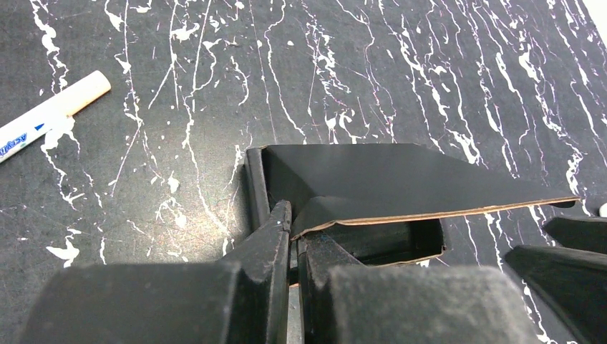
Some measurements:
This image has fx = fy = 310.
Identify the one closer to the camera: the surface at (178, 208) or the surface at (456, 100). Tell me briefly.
Closer: the surface at (178, 208)
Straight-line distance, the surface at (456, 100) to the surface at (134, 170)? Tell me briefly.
About 294 mm apart.
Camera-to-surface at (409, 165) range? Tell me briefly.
Somewhere near 181 mm.
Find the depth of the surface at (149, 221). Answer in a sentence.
That's 174 mm.
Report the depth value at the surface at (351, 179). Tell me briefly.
Around 148 mm.
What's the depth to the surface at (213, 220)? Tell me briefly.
Looks like 188 mm.
